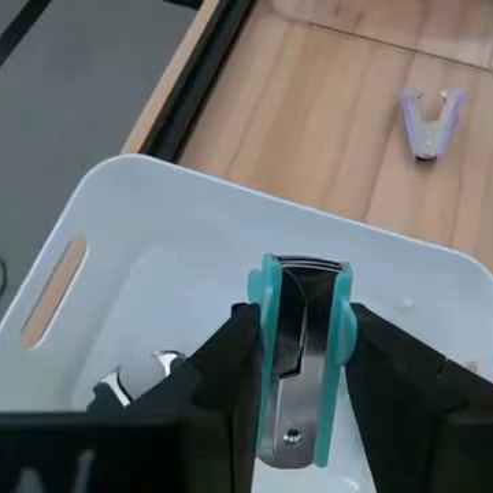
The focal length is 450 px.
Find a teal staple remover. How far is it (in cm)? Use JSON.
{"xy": [299, 286], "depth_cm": 10.4}
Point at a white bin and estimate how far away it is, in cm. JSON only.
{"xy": [177, 228], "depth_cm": 24.7}
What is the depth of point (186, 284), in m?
0.266
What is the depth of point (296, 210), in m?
0.200
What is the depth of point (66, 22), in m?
1.487
